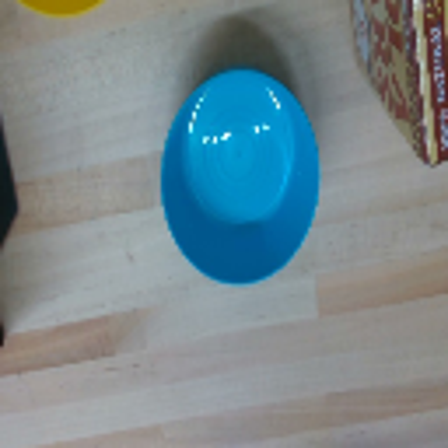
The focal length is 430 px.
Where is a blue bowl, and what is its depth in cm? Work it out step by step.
Location: (243, 176)
Edge pixels: (162, 176), (316, 176)
Apparent size = 316 - 162 = 154 px
True size ≈ 12.0 cm
Distance from the camera = focal length · true size / apparent size = 430 · 12.0 / 154 = 33.5 cm
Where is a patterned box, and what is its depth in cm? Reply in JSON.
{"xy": [407, 71], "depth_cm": 23.0}
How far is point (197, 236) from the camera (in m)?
0.358
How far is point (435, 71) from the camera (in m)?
0.214
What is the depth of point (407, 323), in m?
0.418
